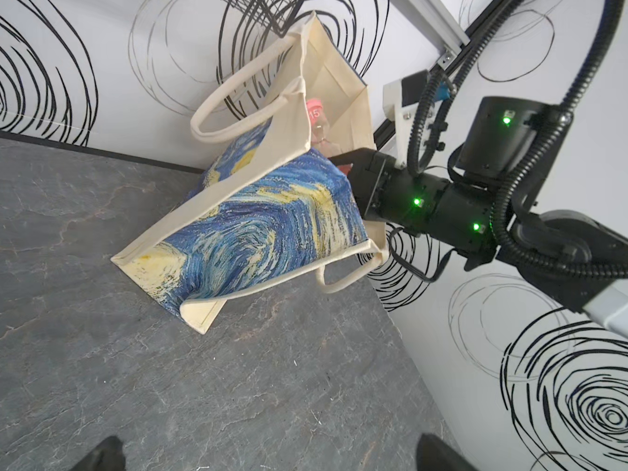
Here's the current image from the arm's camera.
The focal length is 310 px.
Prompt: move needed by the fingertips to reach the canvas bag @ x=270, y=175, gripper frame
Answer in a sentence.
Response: The displacement from the fingertips to the canvas bag in the end-effector frame is 0.1 cm right, 2.8 cm up and 23.3 cm forward.

